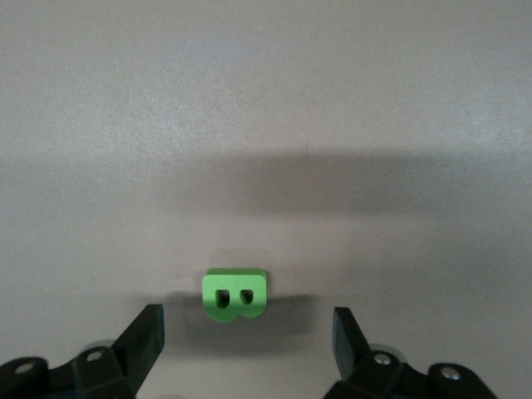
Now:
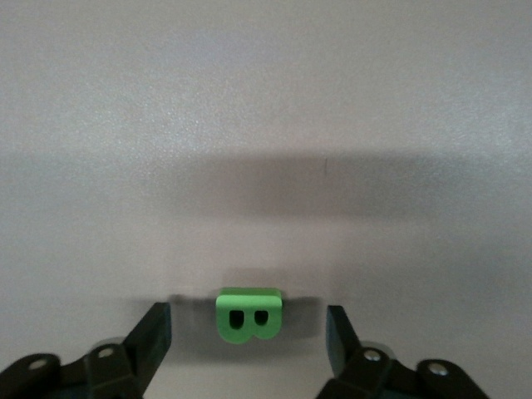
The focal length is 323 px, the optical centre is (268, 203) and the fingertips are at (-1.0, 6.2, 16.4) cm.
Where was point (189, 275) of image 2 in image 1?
[184, 271]
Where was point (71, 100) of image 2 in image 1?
[67, 100]
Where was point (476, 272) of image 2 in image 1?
[476, 265]
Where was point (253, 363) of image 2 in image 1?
[249, 357]
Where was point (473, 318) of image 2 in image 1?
[473, 312]
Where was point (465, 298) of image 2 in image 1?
[466, 291]
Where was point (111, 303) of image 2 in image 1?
[106, 300]
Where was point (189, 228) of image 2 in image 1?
[183, 226]
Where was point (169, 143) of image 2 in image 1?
[164, 143]
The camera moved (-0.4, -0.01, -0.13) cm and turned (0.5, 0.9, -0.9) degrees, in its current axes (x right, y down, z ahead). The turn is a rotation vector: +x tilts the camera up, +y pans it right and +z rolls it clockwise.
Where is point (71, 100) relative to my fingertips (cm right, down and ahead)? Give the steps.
In image 1: (67, 100)
Lens distortion: small
Without the rotation = (67, 100) rotated by (-0.5, -0.9, 0.9) degrees = (62, 99)
Disparity in x = 62 - 71 = -9 px, too small to triangulate
Estimated depth ≈ 14.5 cm
Right of the camera = (x - centre x) × depth / focal length = (71 - 268) × 14.5 / 323 = -8.8 cm
Down from the camera = (y - centre y) × depth / focal length = (100 - 203) × 14.5 / 323 = -4.6 cm
From the fingertips = (right, down, depth) - fingertips = (-8.8, -4.6, 14.5) - (-1.0, 6.2, 16.4) = (-7.8, -10.8, -1.9) cm
Between the fingers? no
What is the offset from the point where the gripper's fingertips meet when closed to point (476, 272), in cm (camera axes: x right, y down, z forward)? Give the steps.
In image 1: (476, 265)
Lens distortion: small
Without the rotation = (476, 265) rotated by (-0.5, -0.9, 0.9) degrees = (468, 270)
Disparity in x = 468 - 476 = -8 px, too small to triangulate
Estimated depth ≈ 15.6 cm
Right of the camera ≈ 10.2 cm
Down from the camera ≈ 3.4 cm
From the fingertips = (right, down, depth) - fingertips = (10.2, 3.4, 15.6) - (-1.0, 6.2, 16.4) = (11.2, -2.8, -0.8) cm
Between the fingers? no
